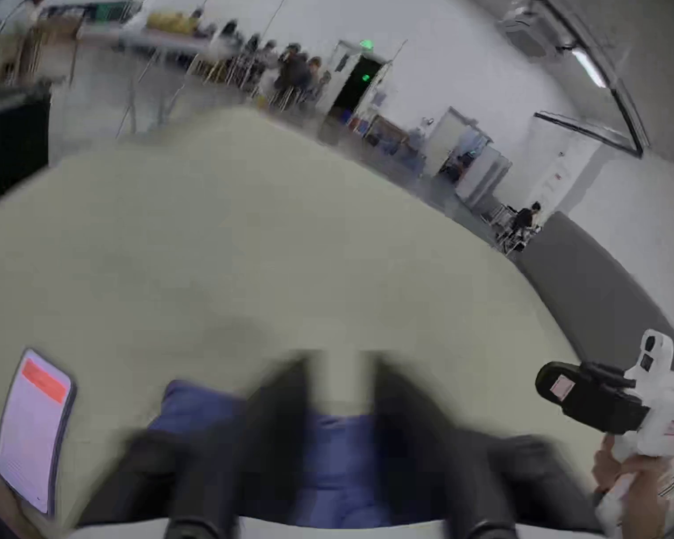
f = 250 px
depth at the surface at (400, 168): 5.363 metres
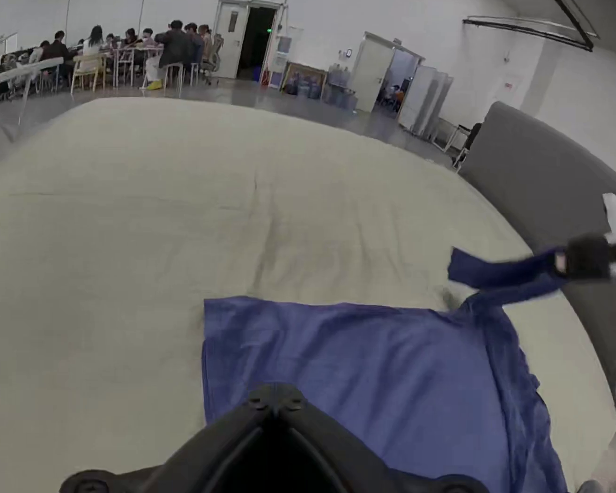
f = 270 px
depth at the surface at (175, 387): 0.197 metres
